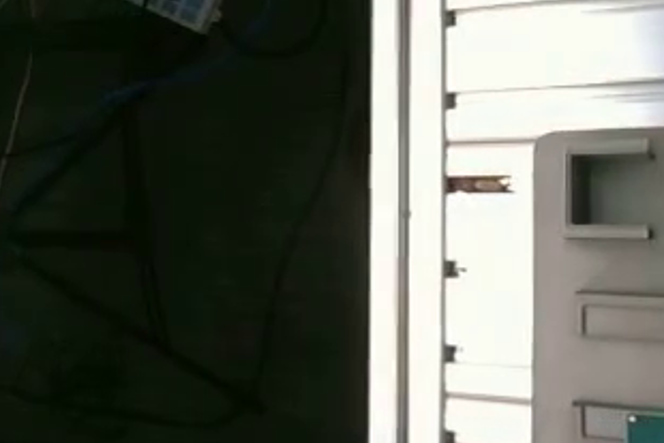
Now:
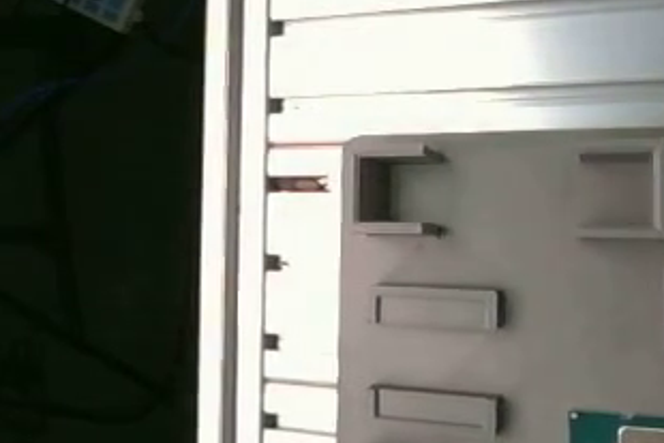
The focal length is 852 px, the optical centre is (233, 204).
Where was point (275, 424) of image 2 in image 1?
[454, 442]
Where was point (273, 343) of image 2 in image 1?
[451, 355]
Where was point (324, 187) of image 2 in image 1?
[507, 187]
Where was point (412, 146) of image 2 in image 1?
[633, 142]
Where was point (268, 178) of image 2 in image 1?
[446, 178]
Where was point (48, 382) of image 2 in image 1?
[128, 387]
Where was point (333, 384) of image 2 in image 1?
[526, 400]
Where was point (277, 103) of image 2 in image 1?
[451, 98]
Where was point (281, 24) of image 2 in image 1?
[454, 14]
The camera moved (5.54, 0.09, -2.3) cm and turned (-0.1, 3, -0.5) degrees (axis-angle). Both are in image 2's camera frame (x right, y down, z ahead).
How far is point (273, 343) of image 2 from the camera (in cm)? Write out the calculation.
In image 1: (451, 355)
Lens distortion: small
Corrected for the turn = (451, 355) rotated by (0.1, -3, 0.5) degrees = (403, 353)
Parallax in x = 403 - 273 = 130 px
Pixels from centre = 403 - 233 = 170 px
Depth = (focal length · move right - pixels from centre · move ahead) / parallax = (852 · 5.54 - 170 · (-2.3)) / 130 = (4720.08 - (-391)) / 130 = 5111.08 / 130 = 39.3 cm
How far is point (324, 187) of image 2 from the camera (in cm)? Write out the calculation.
In image 1: (507, 187)
Lens distortion: small
Corrected for the turn = (507, 187) rotated by (0.1, -3, 0.5) degrees = (459, 188)
Parallax in x = 459 - 324 = 135 px
Pixels from centre = 459 - 233 = 226 px
Depth = (focal length · move right - pixels from centre · move ahead) / parallax = (852 · 5.54 - 226 · (-2.3)) / 135 = (4720.08 - (-519.8)) / 135 = 5239.88 / 135 = 38.8 cm
